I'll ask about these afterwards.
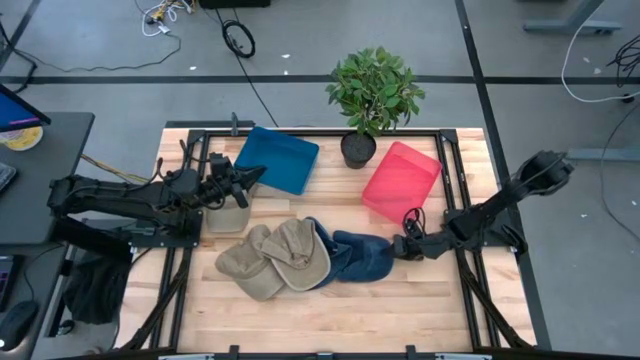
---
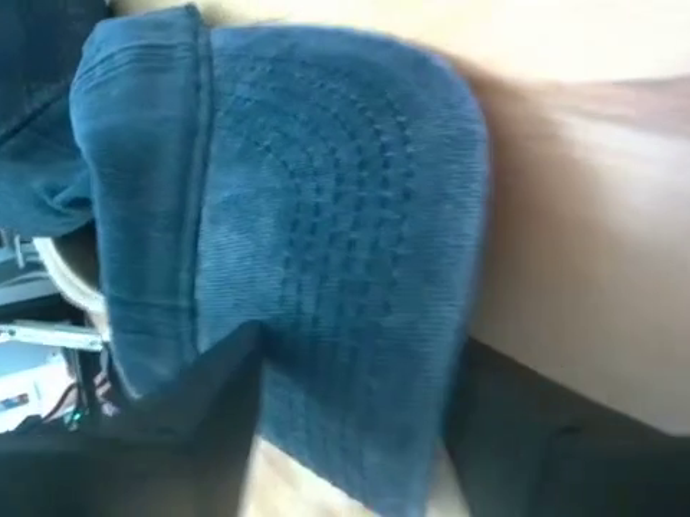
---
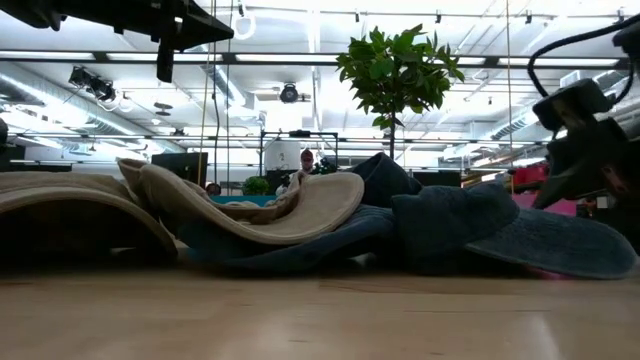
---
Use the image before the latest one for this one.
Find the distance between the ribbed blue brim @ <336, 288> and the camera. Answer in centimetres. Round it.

10

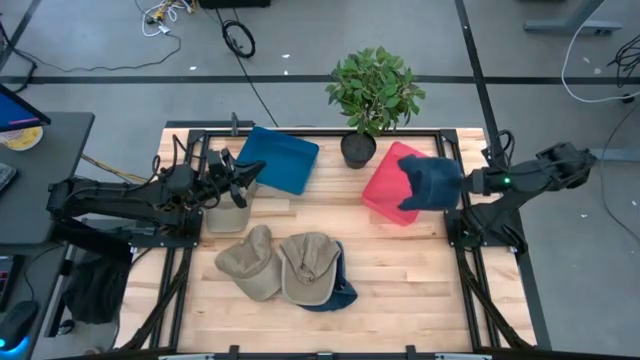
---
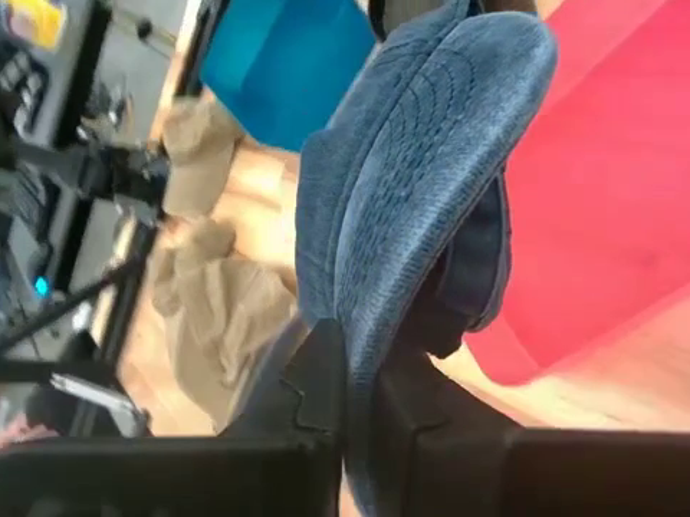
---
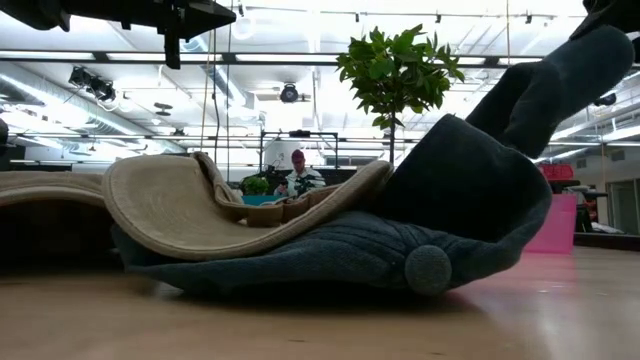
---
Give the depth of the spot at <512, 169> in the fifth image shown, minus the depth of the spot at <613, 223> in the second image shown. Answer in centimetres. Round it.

30

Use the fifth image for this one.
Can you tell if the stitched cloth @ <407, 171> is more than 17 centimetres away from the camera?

no

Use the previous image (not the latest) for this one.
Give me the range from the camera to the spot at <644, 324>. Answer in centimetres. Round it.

32

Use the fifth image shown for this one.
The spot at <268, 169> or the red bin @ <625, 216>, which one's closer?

red bin @ <625, 216>

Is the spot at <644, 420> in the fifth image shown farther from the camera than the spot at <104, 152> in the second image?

yes

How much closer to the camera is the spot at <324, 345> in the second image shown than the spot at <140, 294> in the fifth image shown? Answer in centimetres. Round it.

74

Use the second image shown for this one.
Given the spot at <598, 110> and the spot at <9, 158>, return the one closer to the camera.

spot at <598, 110>

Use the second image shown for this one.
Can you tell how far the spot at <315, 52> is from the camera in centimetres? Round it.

10

